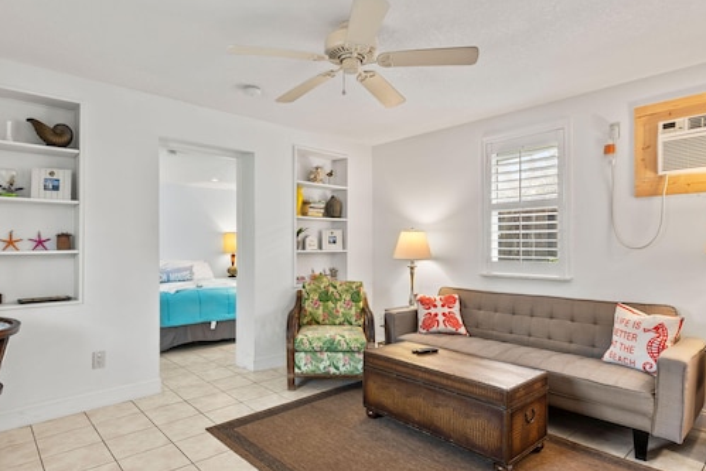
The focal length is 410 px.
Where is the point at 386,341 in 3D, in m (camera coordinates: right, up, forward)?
(0.31, -0.99, 3.77)

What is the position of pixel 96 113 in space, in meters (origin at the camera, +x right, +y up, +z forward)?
(-1.97, 0.93, 3.14)

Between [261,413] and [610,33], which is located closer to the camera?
[610,33]

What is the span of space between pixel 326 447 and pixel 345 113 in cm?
286

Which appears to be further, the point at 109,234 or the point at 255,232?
the point at 255,232

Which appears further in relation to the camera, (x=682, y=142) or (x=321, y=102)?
(x=321, y=102)

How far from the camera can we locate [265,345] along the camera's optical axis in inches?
161

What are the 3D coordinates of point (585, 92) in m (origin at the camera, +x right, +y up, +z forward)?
(1.86, 1.14, 3.44)

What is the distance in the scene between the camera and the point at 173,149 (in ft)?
12.4

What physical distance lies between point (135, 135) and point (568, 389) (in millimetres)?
3712

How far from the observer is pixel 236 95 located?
3433 mm

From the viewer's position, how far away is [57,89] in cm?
297

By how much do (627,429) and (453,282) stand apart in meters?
1.90

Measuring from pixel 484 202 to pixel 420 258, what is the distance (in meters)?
0.83

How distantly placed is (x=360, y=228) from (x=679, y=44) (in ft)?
10.8

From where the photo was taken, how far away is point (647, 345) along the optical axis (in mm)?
2666

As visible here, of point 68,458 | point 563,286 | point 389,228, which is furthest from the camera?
point 389,228

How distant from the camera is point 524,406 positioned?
2.28 m

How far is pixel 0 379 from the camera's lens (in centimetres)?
268

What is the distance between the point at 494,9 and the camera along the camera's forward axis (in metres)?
2.25

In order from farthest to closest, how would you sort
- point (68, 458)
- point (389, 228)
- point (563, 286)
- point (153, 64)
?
point (389, 228) → point (563, 286) → point (153, 64) → point (68, 458)

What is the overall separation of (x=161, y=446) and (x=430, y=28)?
2998mm

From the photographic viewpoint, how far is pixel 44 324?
2.84m
